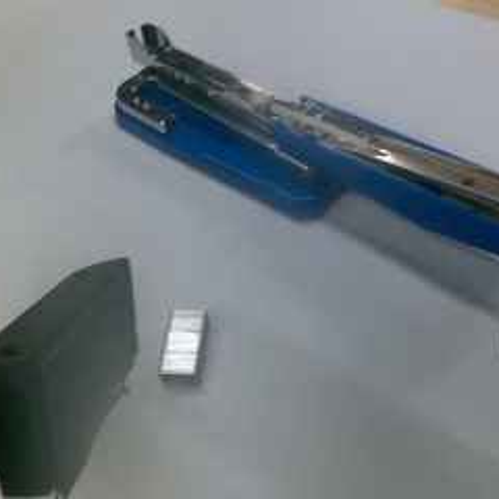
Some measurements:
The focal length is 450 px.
(1) Pulling a string tight with the staples at column 186, row 344 as the anchor and the stapler at column 331, row 156 as the far end, which way does it stretch in the image, right or left?
Solution: right
(2) If x runs from the photo's left edge rightward, is the staples at column 186, row 344's x minus the stapler at column 331, row 156's x positive?
Solution: no
